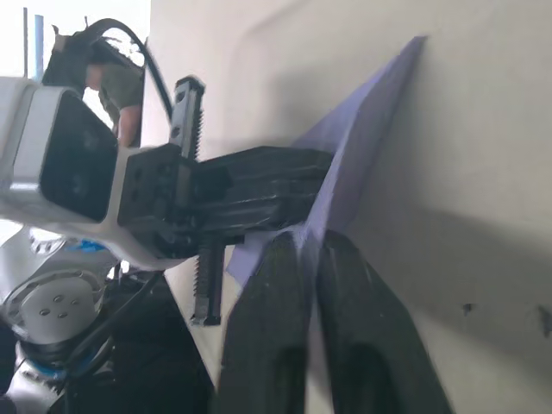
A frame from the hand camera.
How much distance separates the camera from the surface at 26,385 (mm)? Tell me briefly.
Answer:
In camera coordinates, the surface at 26,385 has a depth of 263 millimetres.
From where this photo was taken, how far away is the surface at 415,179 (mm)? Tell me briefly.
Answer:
Relative to the camera, the surface at 415,179 sits at a depth of 103 millimetres.
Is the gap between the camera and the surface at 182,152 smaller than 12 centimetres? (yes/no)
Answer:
No.
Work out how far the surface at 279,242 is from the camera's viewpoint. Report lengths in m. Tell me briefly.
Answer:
The distance from the camera to the surface at 279,242 is 0.083 metres.
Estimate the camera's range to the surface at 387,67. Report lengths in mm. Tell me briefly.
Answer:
From where the picture was taken, the surface at 387,67 is about 101 millimetres away.
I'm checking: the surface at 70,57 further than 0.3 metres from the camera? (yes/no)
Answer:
No.
